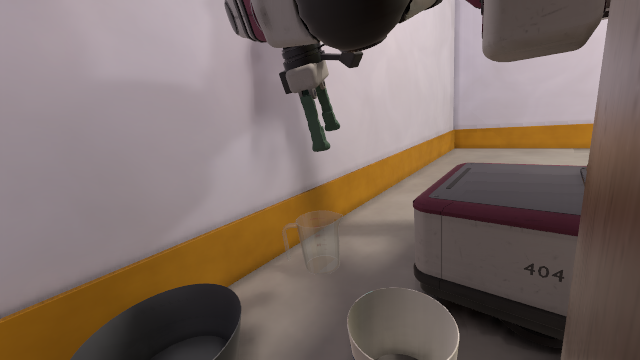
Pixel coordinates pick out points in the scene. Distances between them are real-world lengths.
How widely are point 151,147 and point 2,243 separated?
0.869 ft

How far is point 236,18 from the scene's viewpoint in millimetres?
343

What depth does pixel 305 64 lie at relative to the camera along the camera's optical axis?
39.6cm

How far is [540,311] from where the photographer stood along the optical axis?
41.5 centimetres

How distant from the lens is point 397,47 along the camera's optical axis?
1.380m

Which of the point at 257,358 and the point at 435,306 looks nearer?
the point at 435,306

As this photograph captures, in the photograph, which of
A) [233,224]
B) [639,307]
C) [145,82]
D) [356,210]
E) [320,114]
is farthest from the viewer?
[356,210]

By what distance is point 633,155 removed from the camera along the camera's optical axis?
0.075m

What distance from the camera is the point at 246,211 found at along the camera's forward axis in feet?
2.470

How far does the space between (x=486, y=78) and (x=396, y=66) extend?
1123 millimetres

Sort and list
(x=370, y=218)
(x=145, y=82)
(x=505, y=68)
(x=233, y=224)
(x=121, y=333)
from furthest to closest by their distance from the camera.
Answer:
(x=505, y=68) > (x=370, y=218) > (x=233, y=224) > (x=145, y=82) > (x=121, y=333)

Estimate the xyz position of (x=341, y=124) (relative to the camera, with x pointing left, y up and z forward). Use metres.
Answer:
(-0.087, 0.225, 1.063)

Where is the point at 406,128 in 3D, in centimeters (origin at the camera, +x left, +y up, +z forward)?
(-50.9, 30.3, 154.5)

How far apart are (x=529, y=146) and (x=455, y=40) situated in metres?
1.005

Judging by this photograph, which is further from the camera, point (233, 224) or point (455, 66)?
point (455, 66)

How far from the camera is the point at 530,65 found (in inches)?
73.25

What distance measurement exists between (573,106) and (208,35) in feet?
7.518

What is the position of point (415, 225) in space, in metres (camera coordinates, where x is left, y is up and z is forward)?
(-0.194, -0.093, 0.534)

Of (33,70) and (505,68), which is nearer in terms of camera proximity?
(33,70)

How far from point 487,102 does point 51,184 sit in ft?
8.189

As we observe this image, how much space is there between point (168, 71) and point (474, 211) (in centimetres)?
67.3

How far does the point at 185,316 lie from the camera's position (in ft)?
1.782

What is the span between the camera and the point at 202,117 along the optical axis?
637 millimetres
